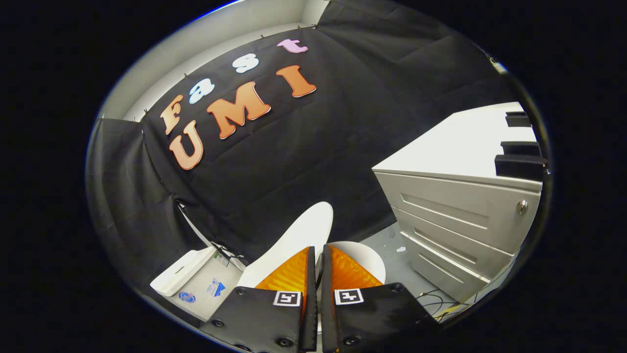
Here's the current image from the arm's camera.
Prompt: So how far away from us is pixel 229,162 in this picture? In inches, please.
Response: 37.4 inches

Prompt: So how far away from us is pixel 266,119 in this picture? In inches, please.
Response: 35.4 inches

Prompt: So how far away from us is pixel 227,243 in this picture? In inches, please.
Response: 45.4 inches

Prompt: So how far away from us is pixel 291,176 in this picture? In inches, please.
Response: 39.9 inches

